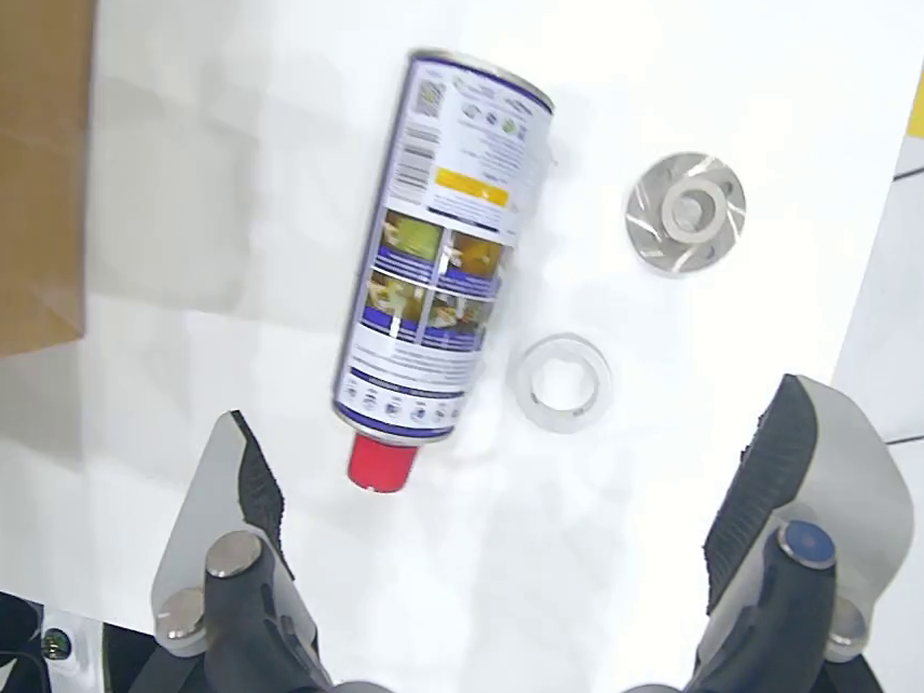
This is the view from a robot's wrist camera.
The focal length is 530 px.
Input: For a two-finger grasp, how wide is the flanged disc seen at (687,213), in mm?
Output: I'd estimate 60mm.
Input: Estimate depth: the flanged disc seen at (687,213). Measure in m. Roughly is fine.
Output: I'd estimate 0.27m.
